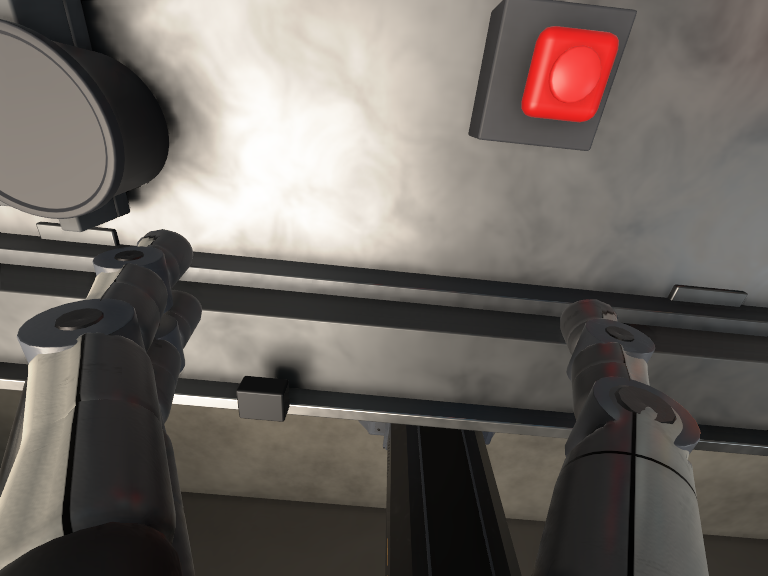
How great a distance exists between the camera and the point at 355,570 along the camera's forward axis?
1492 millimetres

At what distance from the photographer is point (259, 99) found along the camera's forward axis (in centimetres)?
27.4

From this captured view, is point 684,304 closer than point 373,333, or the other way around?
point 373,333

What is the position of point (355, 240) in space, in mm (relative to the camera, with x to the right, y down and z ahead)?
(-26, -44, 325)

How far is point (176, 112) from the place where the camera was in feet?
0.917

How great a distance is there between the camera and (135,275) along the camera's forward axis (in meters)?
0.087

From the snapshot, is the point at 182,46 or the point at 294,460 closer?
the point at 182,46

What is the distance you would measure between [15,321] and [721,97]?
0.580 m

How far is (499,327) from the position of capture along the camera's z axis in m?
0.294

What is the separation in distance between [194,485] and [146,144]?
6.309 ft

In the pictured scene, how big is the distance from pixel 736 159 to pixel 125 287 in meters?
0.416

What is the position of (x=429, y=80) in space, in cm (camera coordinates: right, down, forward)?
(3.4, -15.7, 26.5)

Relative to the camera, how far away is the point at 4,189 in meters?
0.237

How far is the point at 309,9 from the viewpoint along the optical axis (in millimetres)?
248

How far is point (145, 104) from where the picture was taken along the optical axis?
25.9 centimetres

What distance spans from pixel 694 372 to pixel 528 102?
26.3 cm

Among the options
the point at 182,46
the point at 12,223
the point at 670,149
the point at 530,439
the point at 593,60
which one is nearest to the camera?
the point at 593,60

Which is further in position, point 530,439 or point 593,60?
point 530,439

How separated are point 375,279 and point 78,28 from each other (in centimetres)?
27.5

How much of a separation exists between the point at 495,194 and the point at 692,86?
6.20 inches

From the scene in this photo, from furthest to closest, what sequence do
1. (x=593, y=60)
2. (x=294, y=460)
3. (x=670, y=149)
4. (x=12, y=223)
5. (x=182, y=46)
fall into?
1. (x=294, y=460)
2. (x=12, y=223)
3. (x=670, y=149)
4. (x=182, y=46)
5. (x=593, y=60)

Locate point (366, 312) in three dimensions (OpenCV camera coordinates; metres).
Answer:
(-0.015, 0.021, 0.294)

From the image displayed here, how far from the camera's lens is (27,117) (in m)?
0.216
